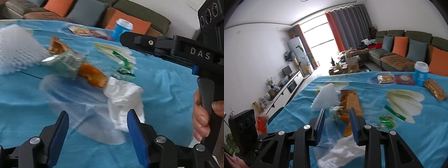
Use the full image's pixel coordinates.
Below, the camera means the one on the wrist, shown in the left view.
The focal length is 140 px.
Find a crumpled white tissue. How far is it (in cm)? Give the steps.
Position in the image: (123, 98)
Edges: (108, 105), (142, 102)
Size in the image = √((142 - 108)² + (105 - 102)²) = 34 px
Actual size ≈ 4.4 cm
Distance = focal length · actual size / size in the image = 140 · 4.4 / 34 = 18.1 cm
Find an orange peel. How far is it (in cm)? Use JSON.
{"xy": [92, 76], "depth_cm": 20.1}
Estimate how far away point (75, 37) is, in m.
0.32
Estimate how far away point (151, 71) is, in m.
0.33
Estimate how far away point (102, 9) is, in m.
1.36
